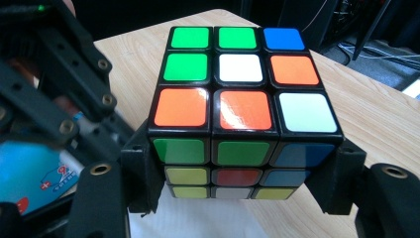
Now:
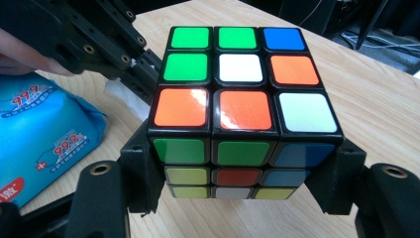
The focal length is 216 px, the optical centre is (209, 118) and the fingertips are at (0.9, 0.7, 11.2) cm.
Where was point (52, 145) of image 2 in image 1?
[57, 165]
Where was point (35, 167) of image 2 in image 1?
[39, 186]
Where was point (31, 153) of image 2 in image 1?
[36, 173]
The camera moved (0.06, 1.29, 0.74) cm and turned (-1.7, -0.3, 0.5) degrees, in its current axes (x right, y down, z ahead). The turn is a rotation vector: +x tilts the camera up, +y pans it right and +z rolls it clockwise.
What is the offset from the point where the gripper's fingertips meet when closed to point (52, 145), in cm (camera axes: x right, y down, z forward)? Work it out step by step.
Match in image 1: (57, 165)
Lens distortion: small
Corrected for the turn = (57, 165) rotated by (1.7, 0.3, -0.5) degrees = (60, 159)
Disparity in y = 159 − 145 = 14 px
Pixels from centre = 159 − 118 = 41 px
Depth = (focal length × move down − pixels from centre × move ahead) / disparity = (216 × 1.29 − 41 × 0.74) / 14 = (278.64 − 30.34) / 14 = 248.3 / 14 = 17.7 cm
Right of the camera ≈ -13.0 cm
Down from the camera ≈ 2.2 cm
Offset = (right, down, depth) − fingertips = (-13.0, 2.2, 17.7) − (0.9, 0.7, 11.2) = (-13.9, 1.5, 6.5) cm
Would the fingertips close on that exact spot? no
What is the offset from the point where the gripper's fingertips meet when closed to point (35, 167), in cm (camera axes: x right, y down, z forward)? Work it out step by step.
Match in image 1: (39, 186)
Lens distortion: small, but the point shifts too little to triangulate reliably
Estimated depth ≈ 16.4 cm
Right of the camera ≈ -13.4 cm
Down from the camera ≈ 3.7 cm
Offset = (right, down, depth) − fingertips = (-13.4, 3.7, 16.4) − (0.9, 0.7, 11.2) = (-14.3, 3.0, 5.2) cm
Would the fingertips close on that exact spot? no
